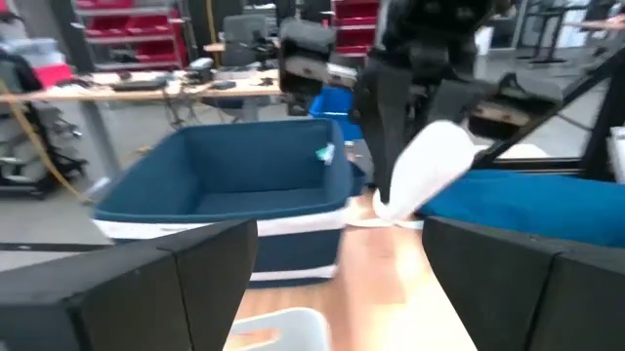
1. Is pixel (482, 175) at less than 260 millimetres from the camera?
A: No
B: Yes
A
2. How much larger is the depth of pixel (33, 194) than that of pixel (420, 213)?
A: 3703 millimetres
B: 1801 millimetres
B
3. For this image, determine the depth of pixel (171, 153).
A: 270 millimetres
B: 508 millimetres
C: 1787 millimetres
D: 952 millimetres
B
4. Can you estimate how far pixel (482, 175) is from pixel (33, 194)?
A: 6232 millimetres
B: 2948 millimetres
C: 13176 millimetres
B
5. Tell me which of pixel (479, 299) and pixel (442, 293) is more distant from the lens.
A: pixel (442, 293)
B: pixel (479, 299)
A
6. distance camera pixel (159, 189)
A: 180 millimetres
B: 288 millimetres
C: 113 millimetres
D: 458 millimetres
D
